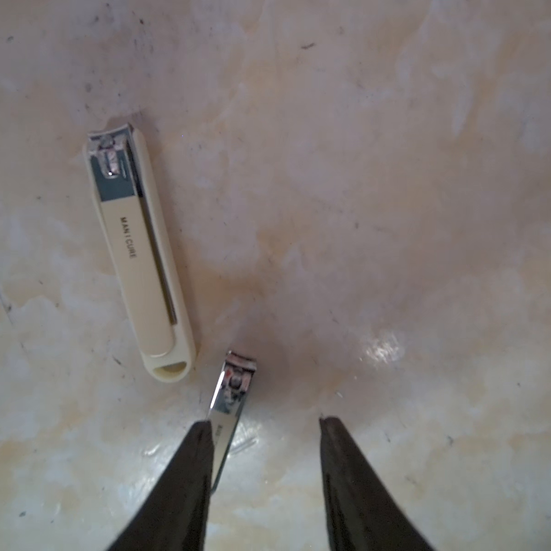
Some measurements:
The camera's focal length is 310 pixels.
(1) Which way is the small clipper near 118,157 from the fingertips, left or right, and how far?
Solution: Should be 5.2 cm left.
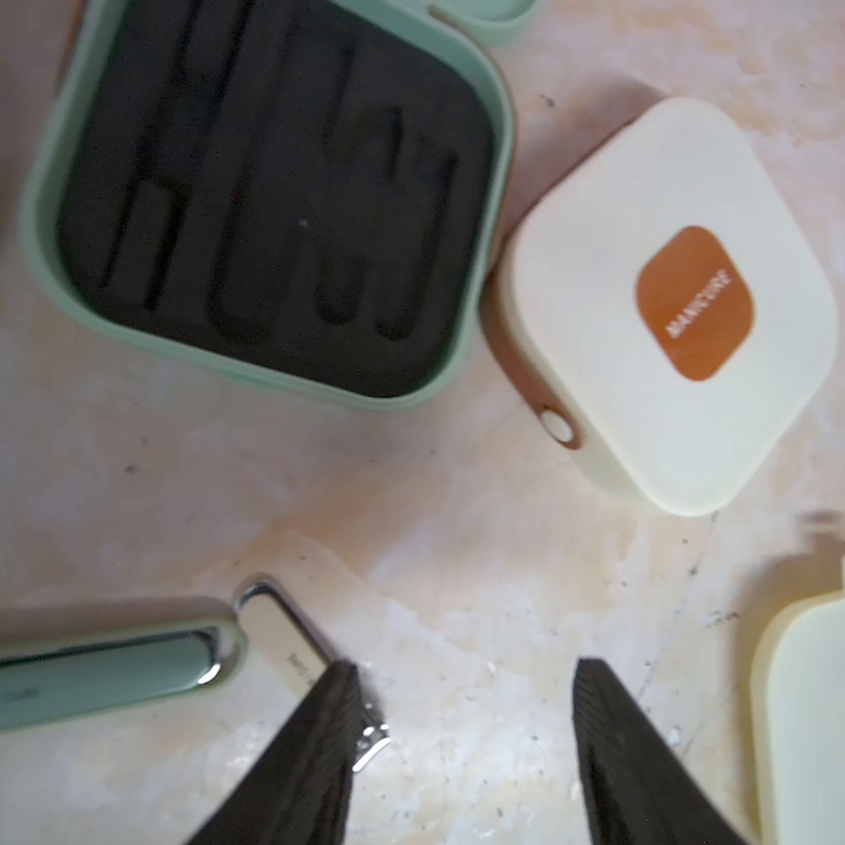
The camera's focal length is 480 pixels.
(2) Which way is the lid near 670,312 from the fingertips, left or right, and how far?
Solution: Should be 6.2 cm right.
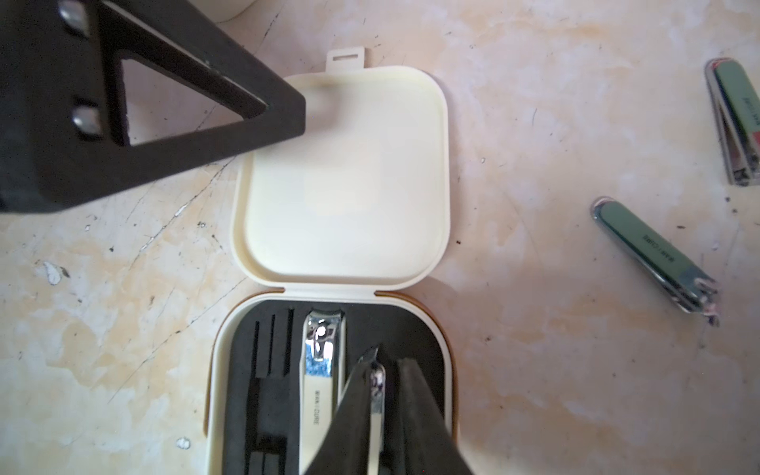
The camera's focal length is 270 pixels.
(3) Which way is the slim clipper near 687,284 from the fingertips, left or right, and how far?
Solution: Should be 12.8 cm right.
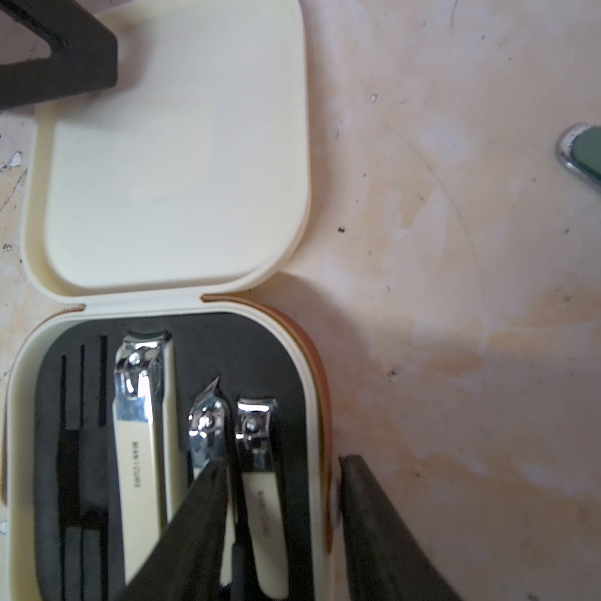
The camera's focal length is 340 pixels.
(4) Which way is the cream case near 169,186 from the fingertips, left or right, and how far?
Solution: Should be 4.0 cm left.
